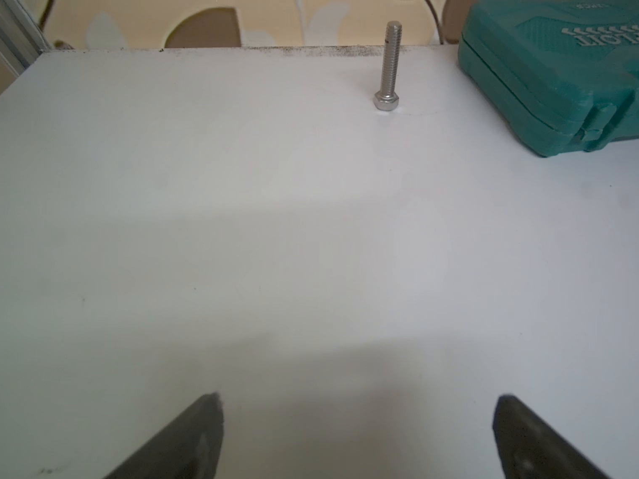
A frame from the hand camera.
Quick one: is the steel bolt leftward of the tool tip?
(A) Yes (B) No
B
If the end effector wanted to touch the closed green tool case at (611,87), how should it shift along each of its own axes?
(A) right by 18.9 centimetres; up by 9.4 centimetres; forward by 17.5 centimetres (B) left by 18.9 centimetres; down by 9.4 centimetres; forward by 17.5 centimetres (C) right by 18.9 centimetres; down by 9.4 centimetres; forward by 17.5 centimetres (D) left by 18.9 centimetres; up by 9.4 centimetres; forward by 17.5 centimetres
A
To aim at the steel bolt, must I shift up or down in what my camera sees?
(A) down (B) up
B
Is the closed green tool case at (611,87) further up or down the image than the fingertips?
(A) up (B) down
A
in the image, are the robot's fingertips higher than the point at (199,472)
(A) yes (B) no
A
